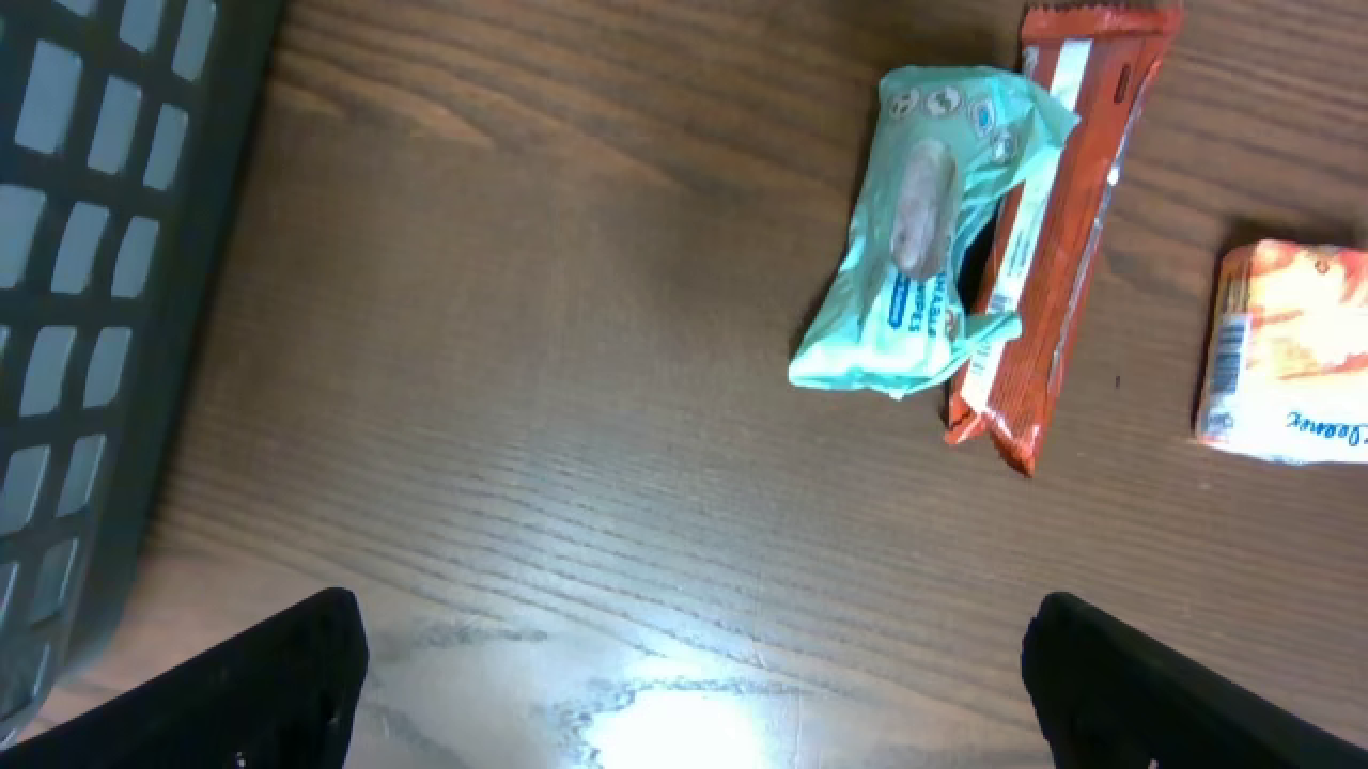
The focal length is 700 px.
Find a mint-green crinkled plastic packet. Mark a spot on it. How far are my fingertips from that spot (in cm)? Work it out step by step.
Where the fingertips would meet: pixel (682, 632), depth ~ 9.5 cm
Mint-green crinkled plastic packet: pixel (975, 127), depth ~ 22.1 cm
Ahead = object depth - fingertip depth = 22.1 - 9.5 = 12.6 cm
Right of the fingertips ~ 9.2 cm
Down from the fingertips ~ -11.7 cm
Distance = sqrt(ahead**2 + right**2 + down**2) = sqrt(12.6**2 + 9.2**2 + (-11.7)**2) = 19.5 cm
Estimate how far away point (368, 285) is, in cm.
26.8
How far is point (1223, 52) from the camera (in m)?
0.26
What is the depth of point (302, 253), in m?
0.27
